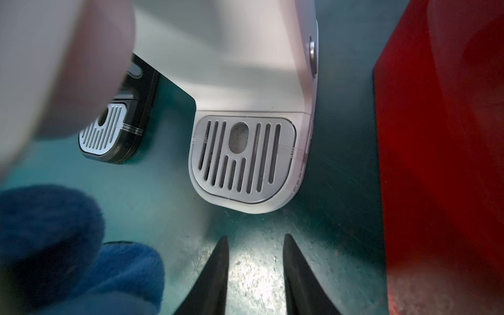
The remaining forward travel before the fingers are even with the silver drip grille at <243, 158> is 7.6 centimeters.
